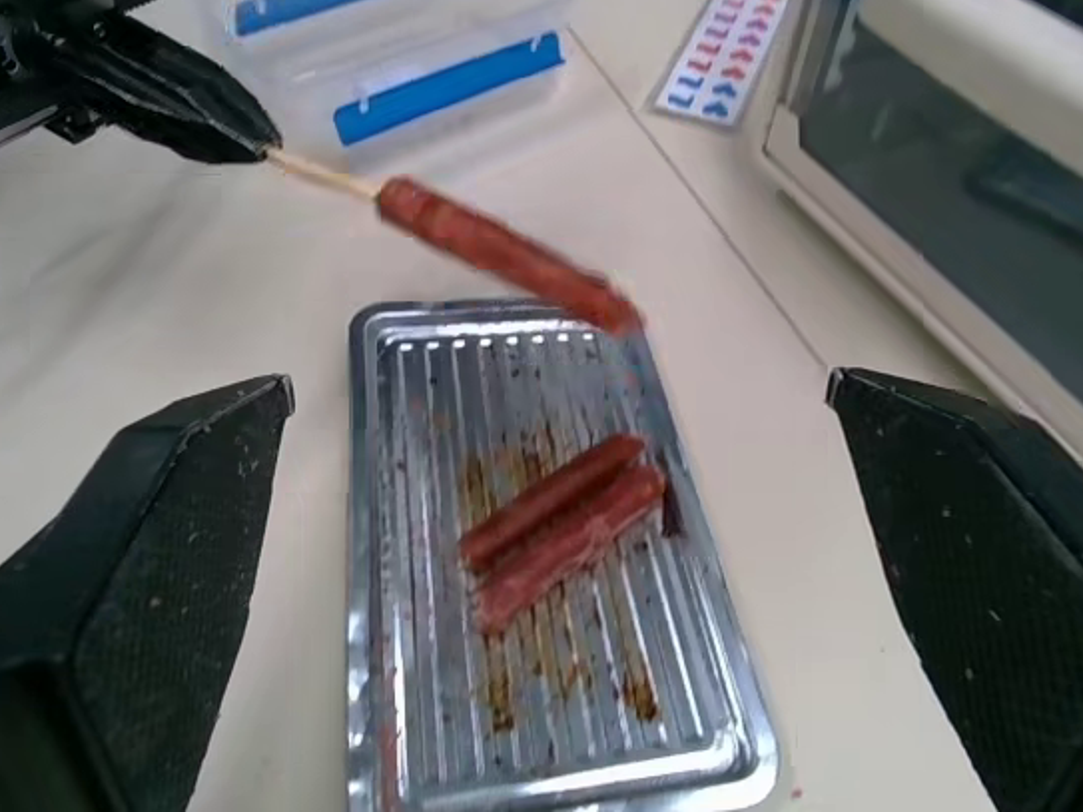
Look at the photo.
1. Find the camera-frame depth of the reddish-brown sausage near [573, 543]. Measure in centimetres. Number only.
28.7
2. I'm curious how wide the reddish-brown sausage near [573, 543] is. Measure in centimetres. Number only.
1.9
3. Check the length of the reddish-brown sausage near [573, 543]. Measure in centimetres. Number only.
9.0
